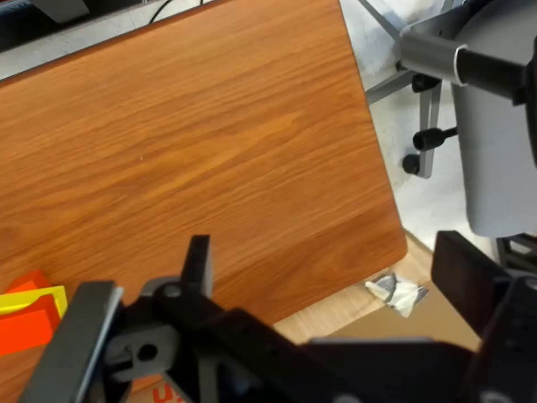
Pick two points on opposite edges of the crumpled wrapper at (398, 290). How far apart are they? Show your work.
Real span ≈ 4.9 cm
Opposite edges: (381, 277), (416, 304)
Span in pixels = sqrt((416 - 381)^2 + (304 - 277)^2) = 44 px
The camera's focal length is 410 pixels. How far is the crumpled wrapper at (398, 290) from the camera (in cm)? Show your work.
Depth = focal length * real span / span in pixels = 410 * 4.9 / 44 = 45.7 cm
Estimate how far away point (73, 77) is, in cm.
36.2
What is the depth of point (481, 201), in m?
0.76
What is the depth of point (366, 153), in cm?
44.5
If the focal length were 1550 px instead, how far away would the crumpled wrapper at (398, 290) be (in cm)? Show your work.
Depth = focal length * real span / span in pixels = 1550 * 4.9 / 44 = 172.6 cm
